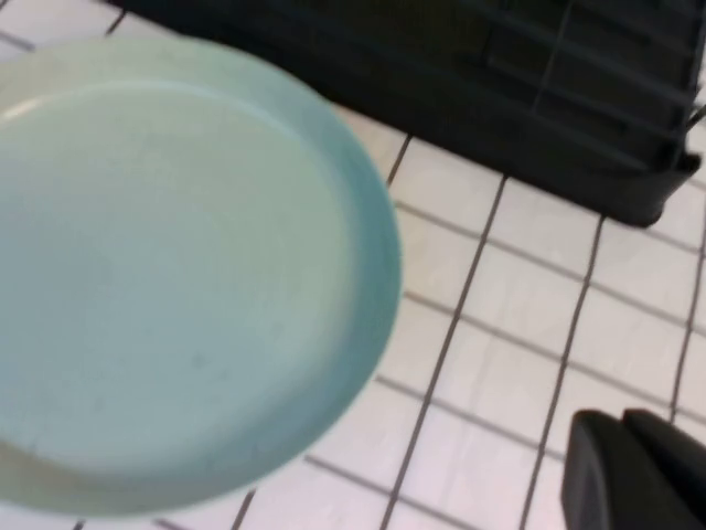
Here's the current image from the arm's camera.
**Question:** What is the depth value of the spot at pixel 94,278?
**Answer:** 0.250 m

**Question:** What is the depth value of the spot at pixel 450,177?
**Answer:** 0.299 m

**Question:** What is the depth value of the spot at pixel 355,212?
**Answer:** 0.271 m

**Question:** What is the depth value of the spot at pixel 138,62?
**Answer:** 0.272 m

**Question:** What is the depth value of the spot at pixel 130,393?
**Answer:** 0.237 m

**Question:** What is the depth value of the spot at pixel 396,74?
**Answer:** 0.296 m

